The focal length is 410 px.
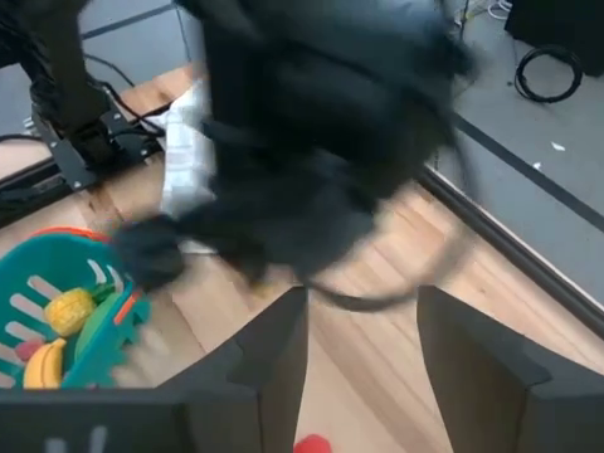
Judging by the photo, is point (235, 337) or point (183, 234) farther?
point (183, 234)

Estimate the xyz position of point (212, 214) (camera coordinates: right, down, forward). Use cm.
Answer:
(-5.2, -0.7, 24.0)

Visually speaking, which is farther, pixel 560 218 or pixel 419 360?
pixel 560 218

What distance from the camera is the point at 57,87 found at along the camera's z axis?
503 mm

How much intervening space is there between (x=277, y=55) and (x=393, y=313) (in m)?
0.409

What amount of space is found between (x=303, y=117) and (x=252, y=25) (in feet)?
0.127

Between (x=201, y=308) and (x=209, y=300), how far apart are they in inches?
0.57

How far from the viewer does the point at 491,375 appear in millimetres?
65

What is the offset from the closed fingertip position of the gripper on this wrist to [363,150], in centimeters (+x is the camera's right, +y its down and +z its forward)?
(0.6, -4.9, 4.9)

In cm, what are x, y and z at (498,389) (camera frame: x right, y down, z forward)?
(3.2, 2.6, 6.3)

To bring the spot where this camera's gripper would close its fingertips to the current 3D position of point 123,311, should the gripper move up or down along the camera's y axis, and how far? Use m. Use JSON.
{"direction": "down", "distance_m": 0.069}

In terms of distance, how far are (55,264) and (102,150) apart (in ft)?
0.681

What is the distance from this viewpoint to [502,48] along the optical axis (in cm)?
218.9

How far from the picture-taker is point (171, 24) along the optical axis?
2.535m

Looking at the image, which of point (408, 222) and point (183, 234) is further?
point (408, 222)

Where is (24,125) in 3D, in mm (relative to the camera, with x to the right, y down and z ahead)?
(-473, -173, 726)

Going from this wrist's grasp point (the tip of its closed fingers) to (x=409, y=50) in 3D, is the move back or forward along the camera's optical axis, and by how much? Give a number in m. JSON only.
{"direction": "forward", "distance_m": 0.032}

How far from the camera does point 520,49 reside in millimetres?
2172

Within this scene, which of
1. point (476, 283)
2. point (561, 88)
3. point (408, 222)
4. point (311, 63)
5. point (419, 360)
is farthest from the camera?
point (561, 88)

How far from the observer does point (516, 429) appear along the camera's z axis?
58mm

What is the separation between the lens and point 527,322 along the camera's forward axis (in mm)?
492

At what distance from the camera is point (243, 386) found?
5.7 cm

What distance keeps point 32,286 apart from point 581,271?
161.4 cm

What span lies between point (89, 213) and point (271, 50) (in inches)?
21.73

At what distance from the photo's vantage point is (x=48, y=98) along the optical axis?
0.524 metres

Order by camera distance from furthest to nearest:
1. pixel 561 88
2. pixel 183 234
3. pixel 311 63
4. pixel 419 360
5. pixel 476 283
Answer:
pixel 561 88 → pixel 476 283 → pixel 419 360 → pixel 183 234 → pixel 311 63

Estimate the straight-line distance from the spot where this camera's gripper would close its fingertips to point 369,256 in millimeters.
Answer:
456
